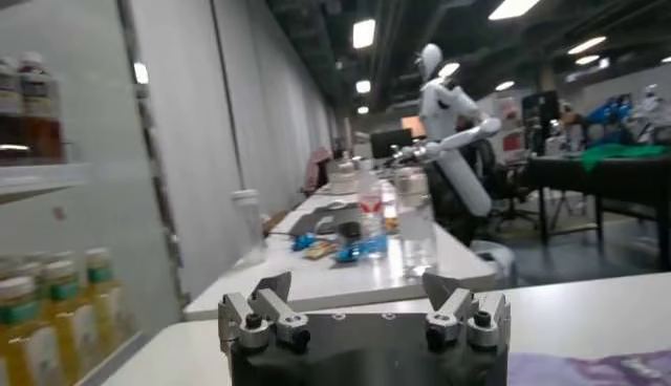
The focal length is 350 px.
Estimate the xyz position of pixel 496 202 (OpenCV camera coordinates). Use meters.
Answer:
(1.904, 0.051, 4.084)

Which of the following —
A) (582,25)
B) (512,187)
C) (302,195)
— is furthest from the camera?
(582,25)

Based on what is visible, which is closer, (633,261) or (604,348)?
(604,348)

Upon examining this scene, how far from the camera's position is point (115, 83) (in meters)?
0.757

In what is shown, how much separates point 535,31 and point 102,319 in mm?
8145

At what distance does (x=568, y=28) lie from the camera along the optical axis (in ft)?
21.144

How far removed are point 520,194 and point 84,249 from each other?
3.772m

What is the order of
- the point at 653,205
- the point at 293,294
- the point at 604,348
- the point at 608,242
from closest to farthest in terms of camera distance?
the point at 604,348 → the point at 293,294 → the point at 653,205 → the point at 608,242

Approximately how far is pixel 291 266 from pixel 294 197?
4237 mm

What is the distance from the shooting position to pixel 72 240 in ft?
2.170

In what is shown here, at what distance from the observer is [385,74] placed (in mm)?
6932

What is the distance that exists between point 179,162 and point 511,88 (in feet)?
22.437

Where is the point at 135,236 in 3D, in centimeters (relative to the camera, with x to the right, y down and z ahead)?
(-45.1, 8.5, 77.4)

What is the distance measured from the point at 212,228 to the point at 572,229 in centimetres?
321.5

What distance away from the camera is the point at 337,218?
1.326 metres

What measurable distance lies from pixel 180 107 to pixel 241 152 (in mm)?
990

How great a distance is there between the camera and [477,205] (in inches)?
86.47

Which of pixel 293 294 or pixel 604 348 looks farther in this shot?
pixel 293 294

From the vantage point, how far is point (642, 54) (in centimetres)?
610.1

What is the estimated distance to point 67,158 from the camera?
65.2 centimetres

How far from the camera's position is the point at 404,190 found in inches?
25.68

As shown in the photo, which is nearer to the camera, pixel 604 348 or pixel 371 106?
pixel 604 348

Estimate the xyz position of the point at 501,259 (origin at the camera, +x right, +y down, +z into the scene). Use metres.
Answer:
(1.038, 0.381, 2.154)
